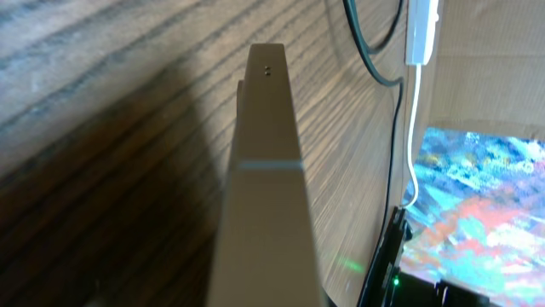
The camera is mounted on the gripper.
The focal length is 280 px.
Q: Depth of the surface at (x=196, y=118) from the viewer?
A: 3.8 inches
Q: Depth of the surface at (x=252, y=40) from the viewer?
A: 4.4 inches
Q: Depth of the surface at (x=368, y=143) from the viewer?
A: 11.5 inches
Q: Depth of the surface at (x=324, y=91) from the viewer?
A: 7.0 inches
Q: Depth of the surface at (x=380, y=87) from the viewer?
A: 11.4 inches
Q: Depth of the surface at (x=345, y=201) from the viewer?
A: 10.1 inches
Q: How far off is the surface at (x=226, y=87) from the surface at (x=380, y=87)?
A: 9.1 inches
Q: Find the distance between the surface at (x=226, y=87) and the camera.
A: 4.2 inches
